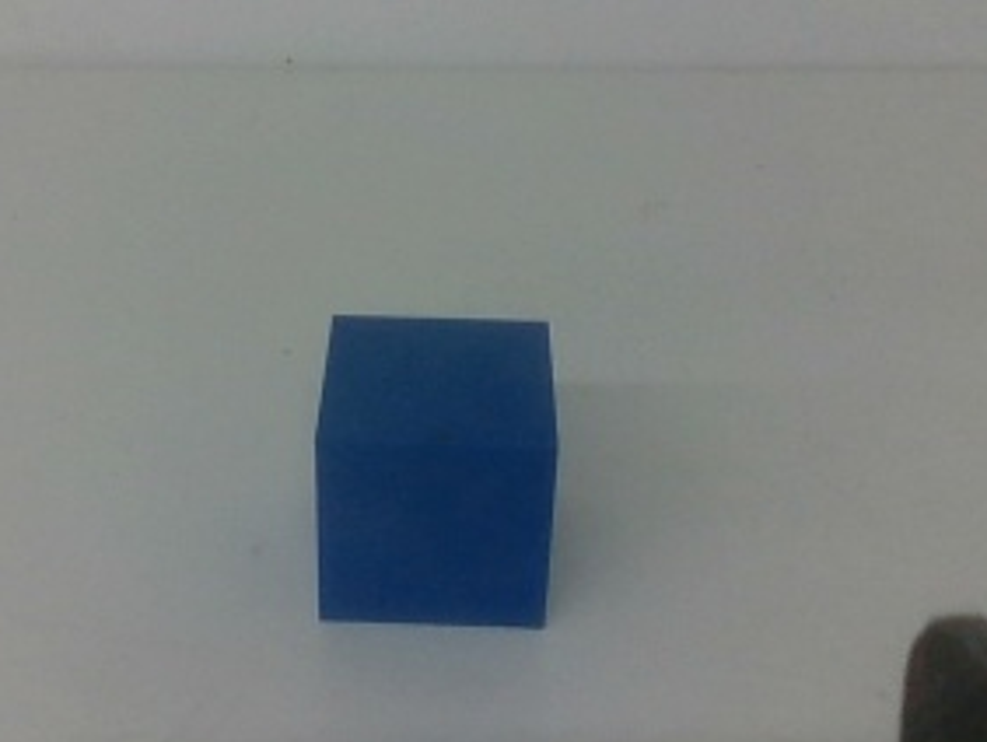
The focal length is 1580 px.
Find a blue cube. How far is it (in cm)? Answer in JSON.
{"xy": [435, 467], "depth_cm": 32.7}
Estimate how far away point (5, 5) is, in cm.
61.9
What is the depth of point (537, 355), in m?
0.350
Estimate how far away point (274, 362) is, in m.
0.446
